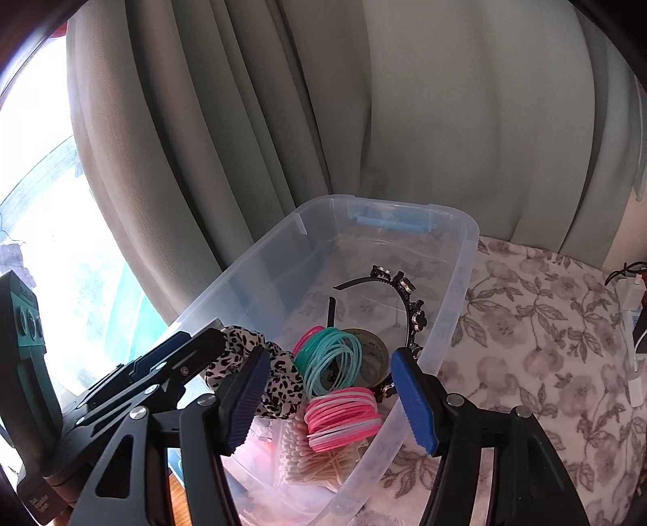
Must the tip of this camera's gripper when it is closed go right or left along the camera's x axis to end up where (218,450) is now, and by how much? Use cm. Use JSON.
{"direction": "left", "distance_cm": 3.4}

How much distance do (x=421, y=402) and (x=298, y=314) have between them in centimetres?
31.1

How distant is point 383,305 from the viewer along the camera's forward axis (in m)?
0.355

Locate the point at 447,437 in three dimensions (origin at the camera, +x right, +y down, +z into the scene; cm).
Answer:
(3.8, 4.9, 6.2)

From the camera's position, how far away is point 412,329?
7.32 inches

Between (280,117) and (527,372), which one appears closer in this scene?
(527,372)

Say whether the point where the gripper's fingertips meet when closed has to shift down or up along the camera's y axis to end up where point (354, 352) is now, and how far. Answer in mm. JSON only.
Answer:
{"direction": "down", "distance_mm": 24}

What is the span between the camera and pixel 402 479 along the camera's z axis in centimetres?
18.4

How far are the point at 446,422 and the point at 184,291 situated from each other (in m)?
0.272

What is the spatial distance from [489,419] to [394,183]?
41.6 cm

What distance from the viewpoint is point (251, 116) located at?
29.8 cm

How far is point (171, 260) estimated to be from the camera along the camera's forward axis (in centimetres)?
22.3

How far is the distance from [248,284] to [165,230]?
106 mm

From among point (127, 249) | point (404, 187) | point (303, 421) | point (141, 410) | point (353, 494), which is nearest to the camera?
point (141, 410)

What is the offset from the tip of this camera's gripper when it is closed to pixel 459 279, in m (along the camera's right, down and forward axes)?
(0.090, -0.040, 0.025)

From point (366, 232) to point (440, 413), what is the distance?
242mm

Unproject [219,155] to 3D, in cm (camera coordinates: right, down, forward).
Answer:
(-14.7, -17.5, 28.1)

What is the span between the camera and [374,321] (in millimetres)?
339

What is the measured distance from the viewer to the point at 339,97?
31.5 cm

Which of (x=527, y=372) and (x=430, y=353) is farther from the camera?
(x=527, y=372)

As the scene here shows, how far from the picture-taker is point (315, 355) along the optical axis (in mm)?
202

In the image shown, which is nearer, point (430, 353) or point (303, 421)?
point (430, 353)

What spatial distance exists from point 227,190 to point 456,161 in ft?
1.074

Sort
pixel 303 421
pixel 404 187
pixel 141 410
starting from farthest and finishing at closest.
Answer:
1. pixel 404 187
2. pixel 303 421
3. pixel 141 410

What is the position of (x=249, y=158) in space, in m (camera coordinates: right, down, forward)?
(-0.114, -0.184, 0.314)

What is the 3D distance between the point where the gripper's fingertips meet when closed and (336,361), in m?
0.094

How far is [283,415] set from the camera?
0.565 feet
